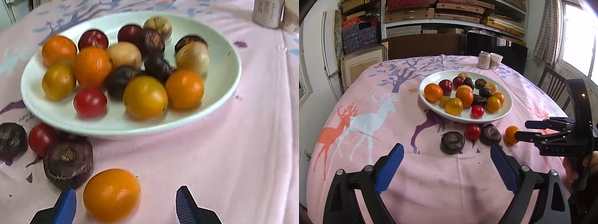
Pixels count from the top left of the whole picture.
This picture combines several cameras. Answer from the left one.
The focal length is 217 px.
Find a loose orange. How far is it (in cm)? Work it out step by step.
Position in the image: (112, 194)
Edge pixels: (86, 209), (139, 182)
Span in the image = √((139 - 86)² + (209 - 182)²) = 59 px
Physical span ≈ 4.0 cm
Depth = focal length × physical span / span in the image = 217 × 4.0 / 59 = 14.7 cm
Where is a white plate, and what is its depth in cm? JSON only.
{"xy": [226, 93], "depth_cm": 17.3}
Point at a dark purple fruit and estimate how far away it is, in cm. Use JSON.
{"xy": [8, 141], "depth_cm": 18.9}
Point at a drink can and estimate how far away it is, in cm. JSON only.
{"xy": [268, 4], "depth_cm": 30.4}
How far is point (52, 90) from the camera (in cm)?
21.6
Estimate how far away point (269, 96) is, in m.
0.21
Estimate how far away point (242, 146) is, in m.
0.18
